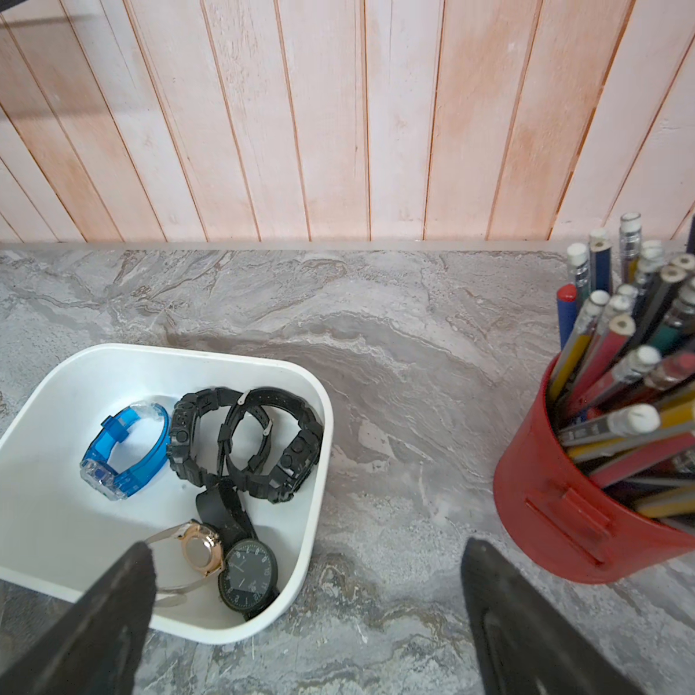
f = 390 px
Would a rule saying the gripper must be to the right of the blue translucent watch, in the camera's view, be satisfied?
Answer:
yes
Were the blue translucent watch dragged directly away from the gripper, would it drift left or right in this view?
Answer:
left
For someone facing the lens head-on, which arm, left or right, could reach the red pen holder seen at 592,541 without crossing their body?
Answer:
left
